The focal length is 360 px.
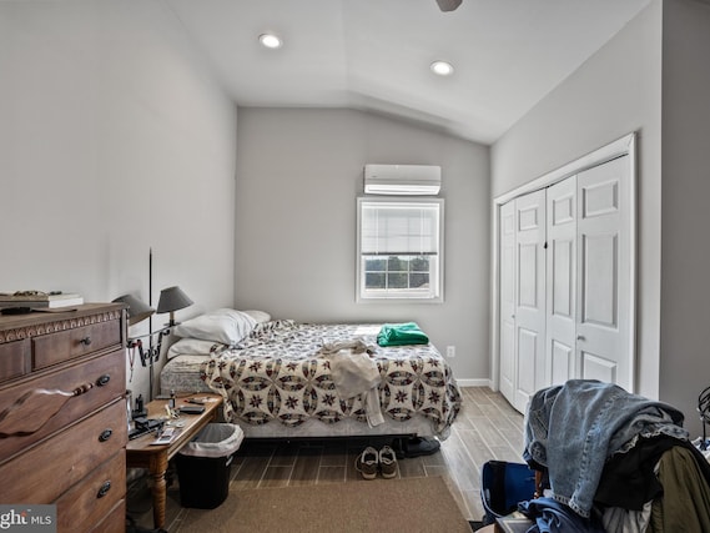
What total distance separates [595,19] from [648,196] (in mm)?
1117

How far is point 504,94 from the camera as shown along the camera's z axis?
3075 mm

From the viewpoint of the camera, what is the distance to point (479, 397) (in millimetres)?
3825

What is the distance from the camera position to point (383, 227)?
427 cm

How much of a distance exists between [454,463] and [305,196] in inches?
121

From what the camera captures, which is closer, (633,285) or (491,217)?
(633,285)

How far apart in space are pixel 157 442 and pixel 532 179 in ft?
10.9

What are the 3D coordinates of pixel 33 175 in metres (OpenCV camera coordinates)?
(-1.37, -0.39, 1.58)

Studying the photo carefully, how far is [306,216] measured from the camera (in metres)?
4.19

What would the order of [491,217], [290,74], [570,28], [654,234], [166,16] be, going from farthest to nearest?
[491,217], [290,74], [166,16], [570,28], [654,234]

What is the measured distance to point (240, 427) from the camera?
2457mm

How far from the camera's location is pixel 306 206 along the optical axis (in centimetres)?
419

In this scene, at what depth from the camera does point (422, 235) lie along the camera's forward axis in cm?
427

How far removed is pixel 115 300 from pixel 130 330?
0.26 m

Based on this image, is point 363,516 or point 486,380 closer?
point 363,516

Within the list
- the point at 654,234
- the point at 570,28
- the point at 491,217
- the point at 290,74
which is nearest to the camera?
the point at 654,234

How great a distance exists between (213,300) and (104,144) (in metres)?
1.85

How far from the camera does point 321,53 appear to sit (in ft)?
10.4

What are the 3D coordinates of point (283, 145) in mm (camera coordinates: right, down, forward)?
(-819, -1411, 4191)

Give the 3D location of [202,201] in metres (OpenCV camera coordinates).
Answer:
(-1.37, -0.59, 3.28)

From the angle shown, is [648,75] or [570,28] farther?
[570,28]

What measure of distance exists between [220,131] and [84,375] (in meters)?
2.98

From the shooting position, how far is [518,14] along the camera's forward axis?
221 cm
